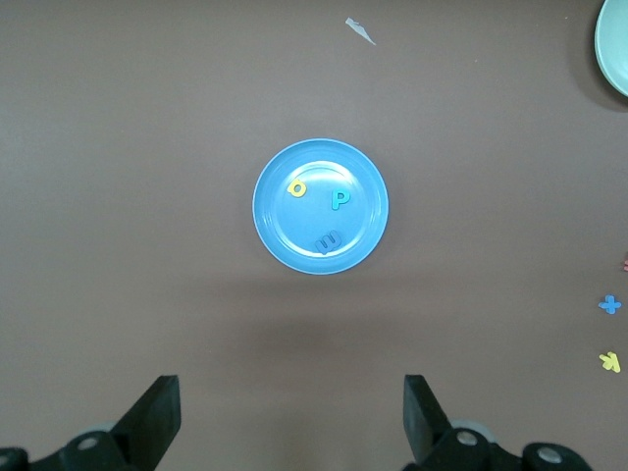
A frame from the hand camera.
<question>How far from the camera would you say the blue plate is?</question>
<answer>57.3 cm</answer>
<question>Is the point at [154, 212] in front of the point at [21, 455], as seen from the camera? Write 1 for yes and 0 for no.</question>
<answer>0</answer>
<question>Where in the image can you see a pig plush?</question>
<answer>The camera can't see the pig plush from here.</answer>
